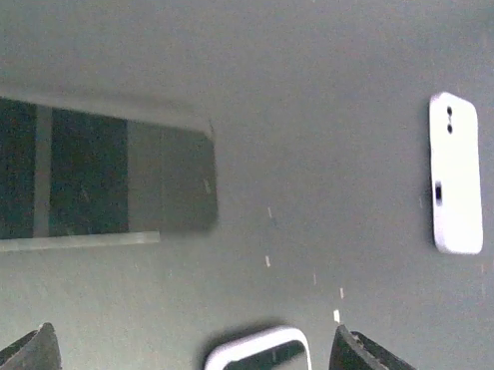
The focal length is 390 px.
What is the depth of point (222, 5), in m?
0.25
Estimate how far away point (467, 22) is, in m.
0.44
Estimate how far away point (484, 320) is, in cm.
41.3
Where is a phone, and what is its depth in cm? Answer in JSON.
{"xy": [458, 234], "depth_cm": 37.1}
